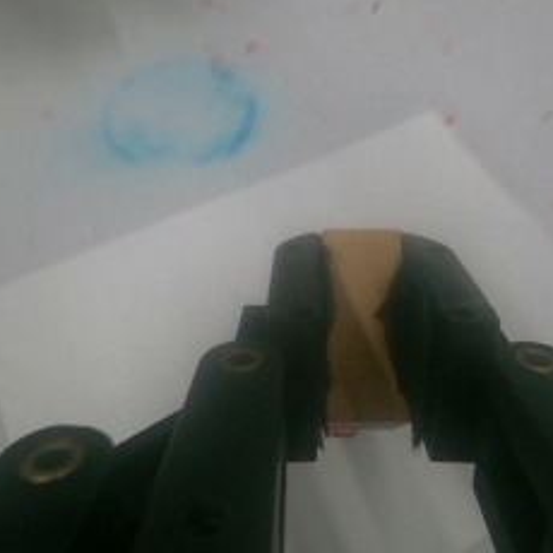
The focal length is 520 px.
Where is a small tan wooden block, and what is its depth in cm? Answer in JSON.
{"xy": [364, 251], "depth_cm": 9.6}
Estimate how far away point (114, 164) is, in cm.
15.7
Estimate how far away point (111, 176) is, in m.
0.155
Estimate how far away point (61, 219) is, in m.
0.148
